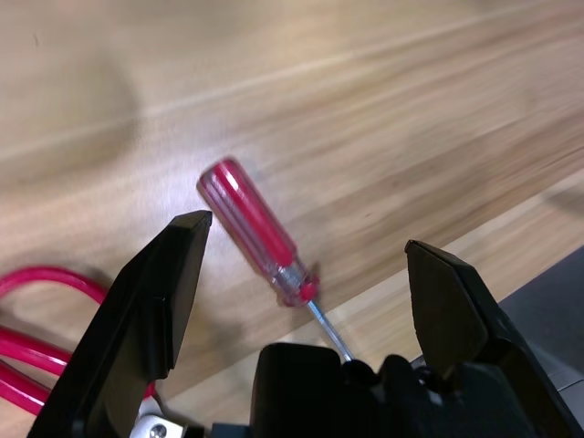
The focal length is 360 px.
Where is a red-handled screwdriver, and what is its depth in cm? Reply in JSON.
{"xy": [225, 186], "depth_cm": 18.5}
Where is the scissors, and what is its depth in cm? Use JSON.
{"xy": [23, 391], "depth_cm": 15.8}
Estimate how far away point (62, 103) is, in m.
0.181
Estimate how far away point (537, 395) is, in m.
0.068
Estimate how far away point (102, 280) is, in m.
0.176
